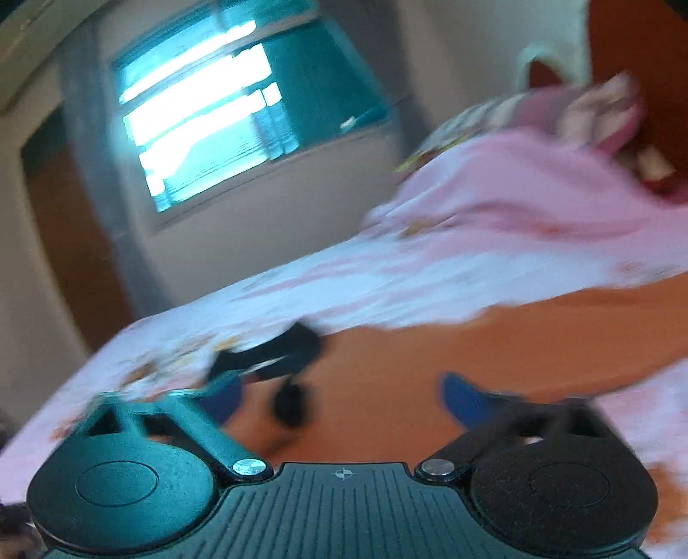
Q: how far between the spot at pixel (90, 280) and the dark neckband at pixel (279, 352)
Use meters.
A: 2.20 metres
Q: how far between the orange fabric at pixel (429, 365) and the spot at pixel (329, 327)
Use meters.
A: 0.22 metres
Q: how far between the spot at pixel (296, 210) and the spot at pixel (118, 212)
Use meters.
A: 1.16 metres
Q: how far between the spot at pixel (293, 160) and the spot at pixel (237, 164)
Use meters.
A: 0.38 metres
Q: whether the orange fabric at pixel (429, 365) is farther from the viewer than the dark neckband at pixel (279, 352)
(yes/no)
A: No
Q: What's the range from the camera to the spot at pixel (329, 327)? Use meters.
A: 0.49 metres
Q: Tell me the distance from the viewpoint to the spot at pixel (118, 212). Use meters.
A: 1.58 metres
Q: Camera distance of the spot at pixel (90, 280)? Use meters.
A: 1.76 metres
